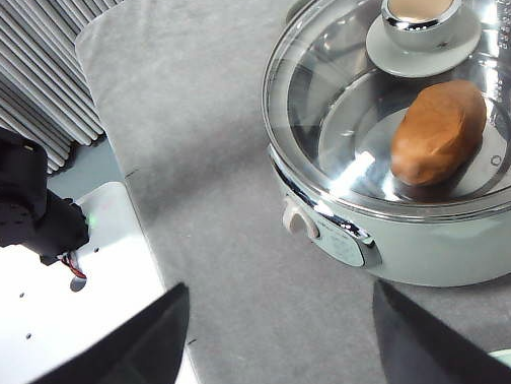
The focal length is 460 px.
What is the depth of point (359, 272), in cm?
40.2
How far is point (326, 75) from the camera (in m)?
0.41
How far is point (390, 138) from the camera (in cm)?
41.8
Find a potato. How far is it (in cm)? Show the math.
Location: (438, 134)
Edges: (412, 184), (468, 82)
Span in the image = √((468 − 412)² + (184 − 82)²) = 116 px
Physical span ≈ 8.9 cm
Distance = focal length × physical span / span in the image = 460 × 8.9 / 116 = 35.3 cm
